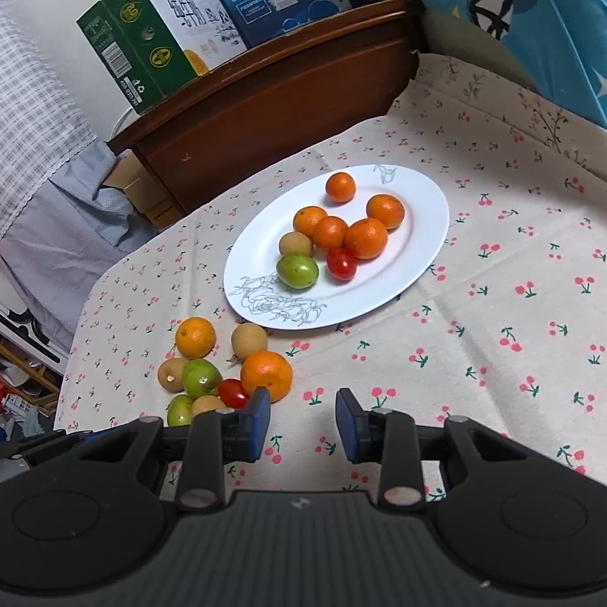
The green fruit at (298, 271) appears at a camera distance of 0.258 m.
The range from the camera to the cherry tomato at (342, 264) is 0.247 m.
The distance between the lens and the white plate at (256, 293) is 0.282 m.
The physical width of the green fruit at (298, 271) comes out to 0.033 m.
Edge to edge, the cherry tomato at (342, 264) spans 0.022 m.
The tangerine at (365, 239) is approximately 0.030 m in width.
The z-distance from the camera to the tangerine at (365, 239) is 0.247 m.
